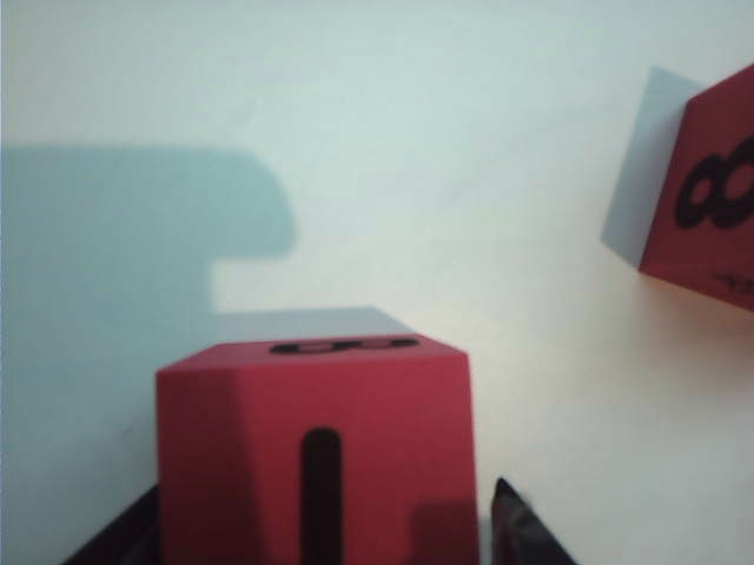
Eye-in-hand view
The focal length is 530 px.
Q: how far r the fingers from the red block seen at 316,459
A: I'd put it at 16 mm.
